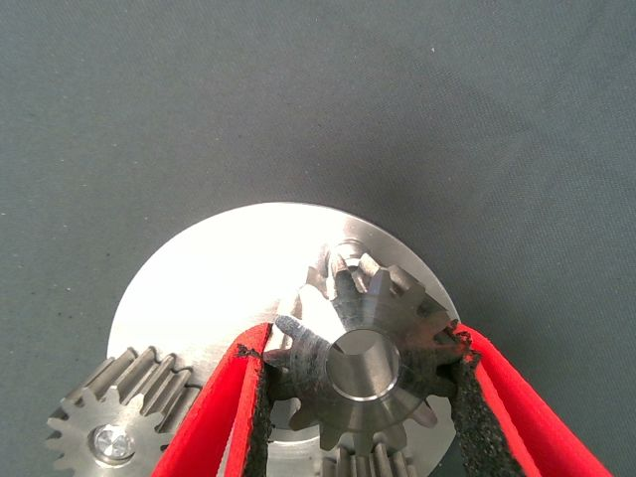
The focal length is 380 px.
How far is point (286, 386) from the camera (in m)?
0.082
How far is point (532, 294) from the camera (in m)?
0.146
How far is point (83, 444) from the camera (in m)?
0.117
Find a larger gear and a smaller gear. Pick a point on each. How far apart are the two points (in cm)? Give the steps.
Larger gear: pixel (370, 348), depth ≈ 7.8 cm
Smaller gear: pixel (115, 422), depth ≈ 11.6 cm
Gap across the image ≈ 8.1 cm
Depth gap = 11.6 − 7.8 = 3.8 cm
Distance = √(gap across the image² + depth gap²) = √(8.1² + 3.8²) = 8.9 cm
